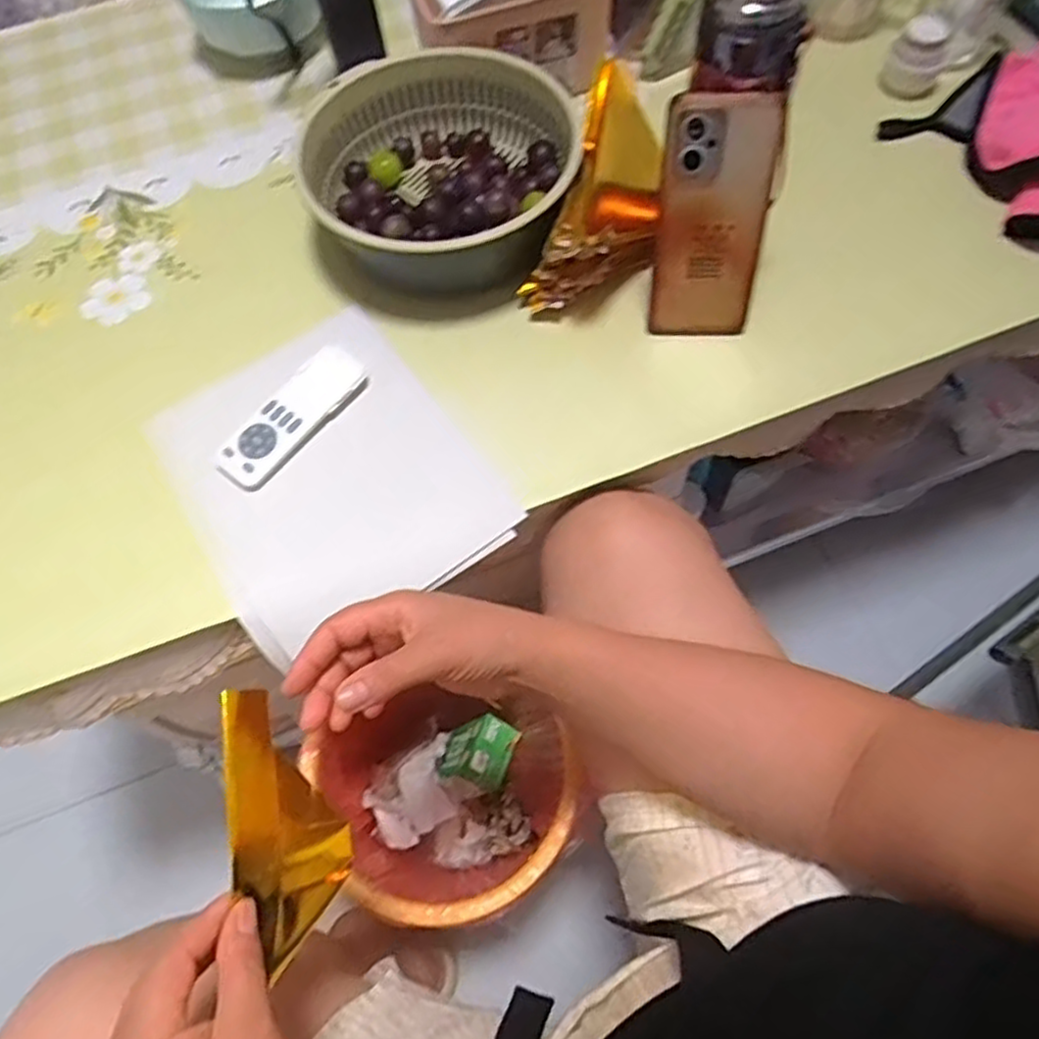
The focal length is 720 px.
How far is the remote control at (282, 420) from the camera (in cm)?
54.0
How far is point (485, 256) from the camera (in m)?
0.554
